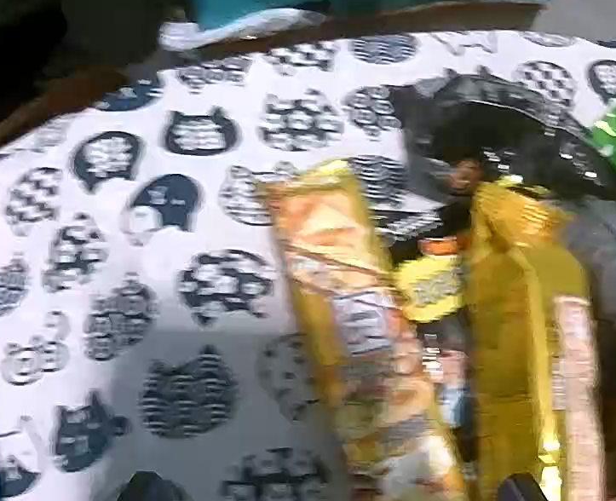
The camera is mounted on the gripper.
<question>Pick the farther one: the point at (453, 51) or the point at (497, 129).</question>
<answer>point at (453, 51)</answer>
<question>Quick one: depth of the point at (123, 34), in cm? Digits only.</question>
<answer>35.1</answer>
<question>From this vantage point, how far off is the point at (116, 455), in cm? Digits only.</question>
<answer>18.6</answer>
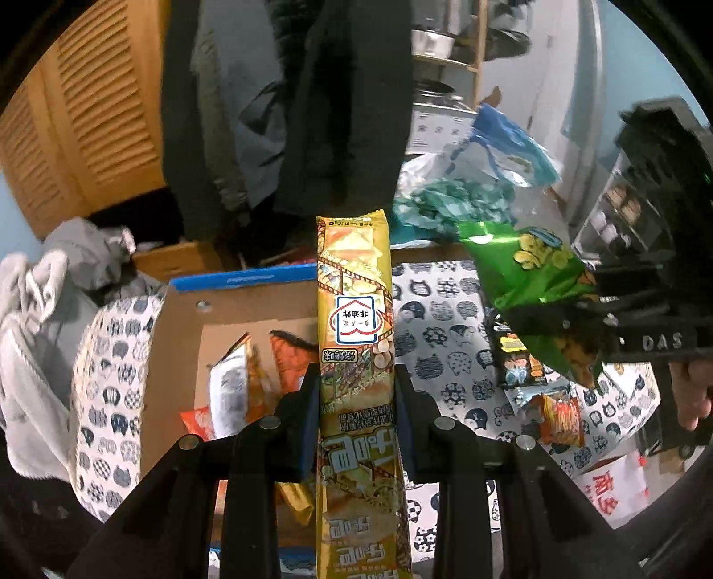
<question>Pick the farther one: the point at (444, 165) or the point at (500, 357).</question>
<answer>point at (444, 165)</answer>
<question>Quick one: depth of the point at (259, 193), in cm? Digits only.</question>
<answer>53.2</answer>
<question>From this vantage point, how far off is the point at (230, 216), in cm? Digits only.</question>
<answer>55.3</answer>
